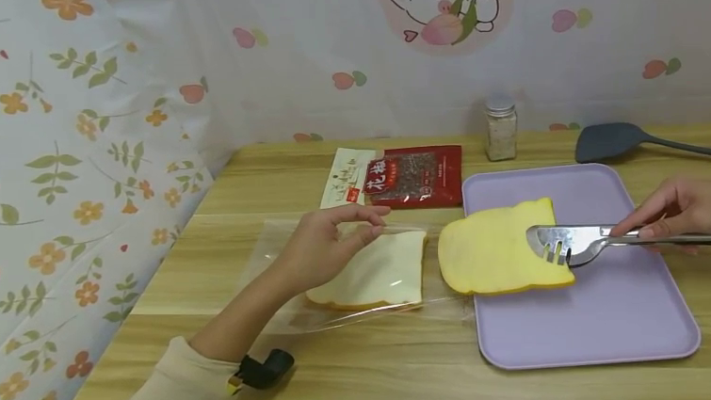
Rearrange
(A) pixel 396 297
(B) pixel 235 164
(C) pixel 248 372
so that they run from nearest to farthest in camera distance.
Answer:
(C) pixel 248 372 < (A) pixel 396 297 < (B) pixel 235 164

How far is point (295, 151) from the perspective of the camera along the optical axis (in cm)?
77.2

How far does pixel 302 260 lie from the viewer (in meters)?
0.453

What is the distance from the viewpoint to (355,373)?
468mm

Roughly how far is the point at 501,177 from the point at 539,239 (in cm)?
16.4

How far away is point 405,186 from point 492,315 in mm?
249

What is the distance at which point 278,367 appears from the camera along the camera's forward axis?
0.463 meters

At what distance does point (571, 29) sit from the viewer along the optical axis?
1.721ft

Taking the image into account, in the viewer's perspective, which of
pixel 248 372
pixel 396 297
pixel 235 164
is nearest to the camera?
pixel 248 372

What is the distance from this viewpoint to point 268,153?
78.5cm

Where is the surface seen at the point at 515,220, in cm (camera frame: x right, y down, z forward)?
(18.0, 2.6, 47.8)

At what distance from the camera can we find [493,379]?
42.2 cm

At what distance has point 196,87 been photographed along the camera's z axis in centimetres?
64.2

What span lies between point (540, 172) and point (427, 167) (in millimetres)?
165

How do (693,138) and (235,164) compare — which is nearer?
(693,138)

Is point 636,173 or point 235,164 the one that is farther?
point 235,164

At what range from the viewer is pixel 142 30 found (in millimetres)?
555

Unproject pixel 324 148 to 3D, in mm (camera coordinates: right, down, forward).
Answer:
(-50, -96, 766)

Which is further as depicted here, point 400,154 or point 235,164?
point 235,164

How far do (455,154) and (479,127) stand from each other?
71 millimetres

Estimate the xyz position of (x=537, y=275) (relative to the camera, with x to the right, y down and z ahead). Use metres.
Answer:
(0.187, 0.088, 0.437)

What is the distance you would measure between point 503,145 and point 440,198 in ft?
0.419

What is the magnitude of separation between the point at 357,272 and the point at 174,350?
0.197m
